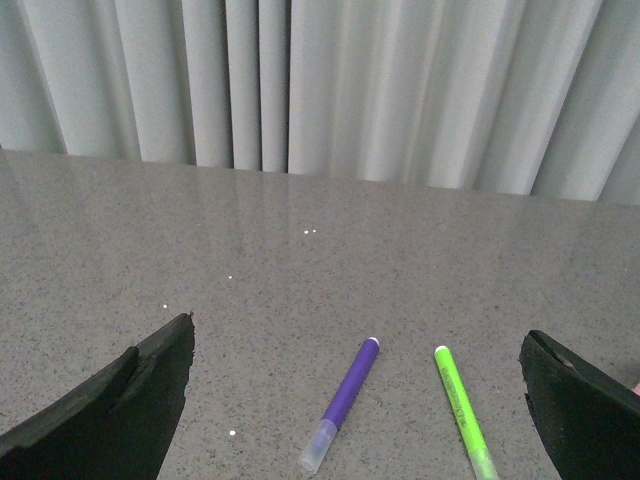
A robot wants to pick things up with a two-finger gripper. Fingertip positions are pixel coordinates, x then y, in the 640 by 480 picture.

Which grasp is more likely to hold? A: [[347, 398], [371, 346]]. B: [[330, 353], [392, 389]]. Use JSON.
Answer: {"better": "B", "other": "too_narrow"}

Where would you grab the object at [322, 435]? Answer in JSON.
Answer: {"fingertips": [[335, 377], [367, 397]]}

